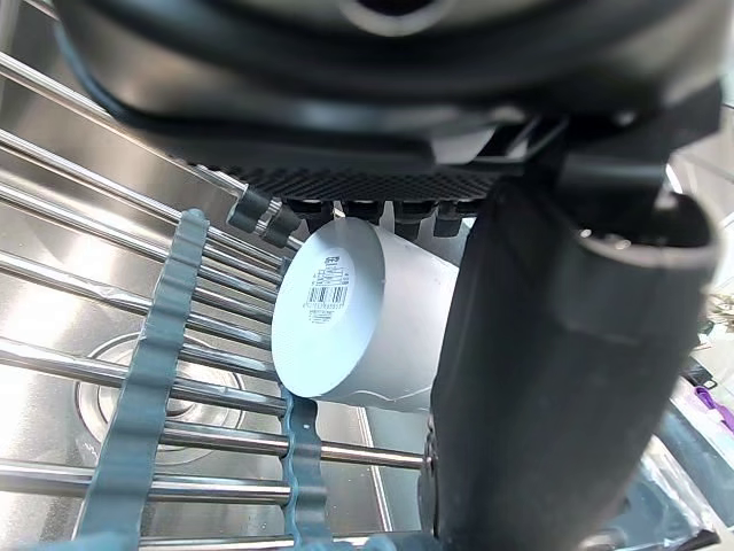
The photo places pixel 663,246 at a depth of 45mm.
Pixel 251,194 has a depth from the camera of 140mm.
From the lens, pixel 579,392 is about 47mm away.
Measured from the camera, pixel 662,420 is 49mm away.
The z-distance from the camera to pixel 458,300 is 62mm.
